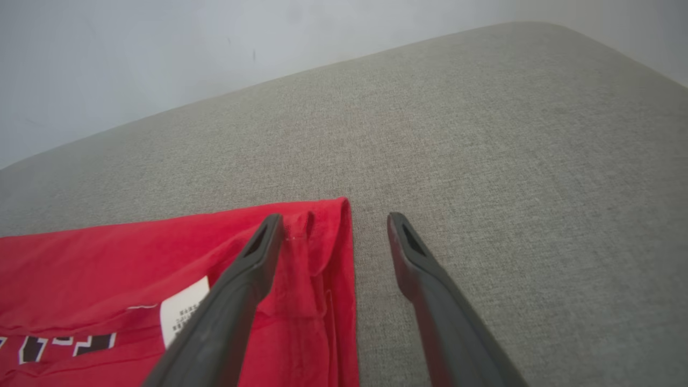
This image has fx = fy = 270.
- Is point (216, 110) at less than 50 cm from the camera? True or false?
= true
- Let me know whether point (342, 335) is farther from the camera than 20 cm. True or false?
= false
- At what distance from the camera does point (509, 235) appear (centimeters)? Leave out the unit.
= 13.1
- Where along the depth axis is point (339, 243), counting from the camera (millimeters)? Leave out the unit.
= 146
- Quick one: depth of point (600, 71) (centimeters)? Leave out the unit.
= 20.4
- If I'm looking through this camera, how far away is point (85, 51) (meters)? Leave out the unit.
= 0.460
